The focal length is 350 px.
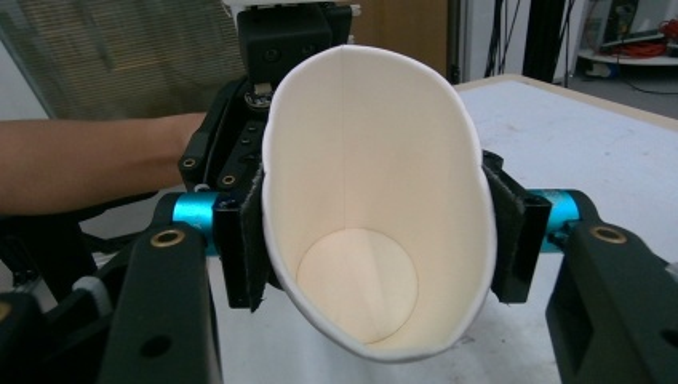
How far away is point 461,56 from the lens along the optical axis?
6.339 feet

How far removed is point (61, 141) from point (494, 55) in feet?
4.209

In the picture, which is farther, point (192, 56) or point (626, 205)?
point (192, 56)

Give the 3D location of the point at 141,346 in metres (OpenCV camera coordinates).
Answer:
(-0.027, 0.021, 0.047)

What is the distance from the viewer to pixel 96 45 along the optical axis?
1.844 metres

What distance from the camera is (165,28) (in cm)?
189.3

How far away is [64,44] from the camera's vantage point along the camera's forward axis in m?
1.802

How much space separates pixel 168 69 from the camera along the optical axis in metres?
1.996

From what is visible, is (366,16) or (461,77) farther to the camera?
(461,77)

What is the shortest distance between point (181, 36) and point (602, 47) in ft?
9.572

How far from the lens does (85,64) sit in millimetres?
1870

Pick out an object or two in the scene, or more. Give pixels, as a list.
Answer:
- cup (360, 199)

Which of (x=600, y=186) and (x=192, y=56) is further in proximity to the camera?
(x=192, y=56)

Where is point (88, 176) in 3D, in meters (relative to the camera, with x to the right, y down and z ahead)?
(-0.217, -0.013, 0.300)

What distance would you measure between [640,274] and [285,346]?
204 mm

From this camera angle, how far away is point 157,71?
1.983 meters

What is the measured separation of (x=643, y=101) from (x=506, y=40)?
59.47 inches

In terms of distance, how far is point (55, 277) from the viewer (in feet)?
1.335
